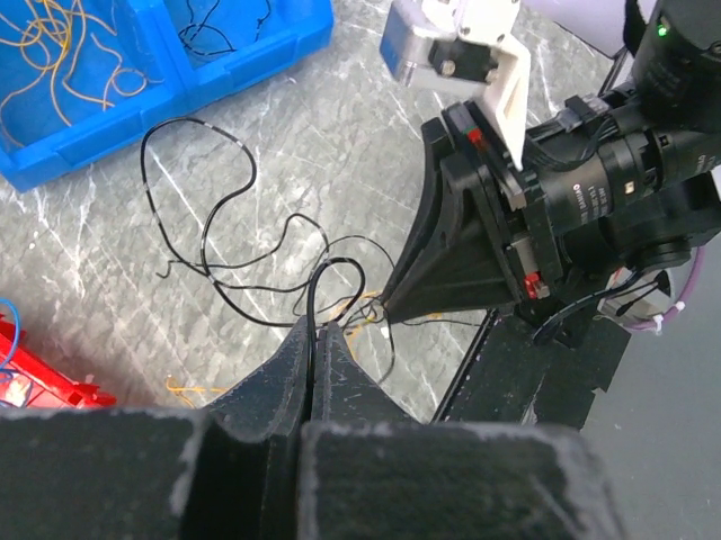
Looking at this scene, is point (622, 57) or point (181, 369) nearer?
point (181, 369)

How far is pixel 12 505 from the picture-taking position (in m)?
0.029

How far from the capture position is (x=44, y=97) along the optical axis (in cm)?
41.6

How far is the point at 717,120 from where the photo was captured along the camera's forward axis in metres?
0.195

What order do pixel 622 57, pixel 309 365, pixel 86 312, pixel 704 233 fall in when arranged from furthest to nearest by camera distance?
pixel 622 57 > pixel 86 312 > pixel 704 233 > pixel 309 365

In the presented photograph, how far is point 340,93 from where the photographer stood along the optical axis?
0.489 m

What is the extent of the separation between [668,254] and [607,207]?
6.38 inches

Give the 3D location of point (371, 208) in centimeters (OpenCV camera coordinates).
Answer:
(1.0, -5.8, 46.1)

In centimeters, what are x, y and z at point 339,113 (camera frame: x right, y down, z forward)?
(-2.1, -15.6, 48.3)

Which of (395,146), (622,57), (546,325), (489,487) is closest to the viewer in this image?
(489,487)

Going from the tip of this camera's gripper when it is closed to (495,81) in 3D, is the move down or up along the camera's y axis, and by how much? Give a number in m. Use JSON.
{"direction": "up", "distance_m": 0.096}

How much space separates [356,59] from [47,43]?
29.0 centimetres

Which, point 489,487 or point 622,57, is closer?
point 489,487

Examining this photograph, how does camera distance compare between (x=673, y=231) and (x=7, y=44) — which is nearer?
(x=673, y=231)

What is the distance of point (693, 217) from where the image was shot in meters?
0.347

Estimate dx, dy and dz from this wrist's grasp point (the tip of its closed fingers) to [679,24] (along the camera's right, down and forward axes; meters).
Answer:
(0.120, -0.102, 0.019)

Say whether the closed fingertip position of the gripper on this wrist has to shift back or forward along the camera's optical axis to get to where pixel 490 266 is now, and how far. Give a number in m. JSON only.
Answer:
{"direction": "forward", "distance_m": 0.116}

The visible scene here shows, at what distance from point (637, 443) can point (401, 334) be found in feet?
0.783

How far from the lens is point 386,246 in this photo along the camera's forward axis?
454 millimetres

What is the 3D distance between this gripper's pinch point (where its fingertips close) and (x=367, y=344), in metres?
0.281

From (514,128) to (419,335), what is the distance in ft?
0.847

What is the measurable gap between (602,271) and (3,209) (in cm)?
52.5

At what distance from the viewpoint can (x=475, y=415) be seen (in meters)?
0.427

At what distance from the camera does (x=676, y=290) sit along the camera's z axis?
0.501 m

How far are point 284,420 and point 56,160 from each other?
0.386m

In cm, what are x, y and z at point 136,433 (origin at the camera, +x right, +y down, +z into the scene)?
(-1.5, 1.1, 3.3)

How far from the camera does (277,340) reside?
41.0 centimetres
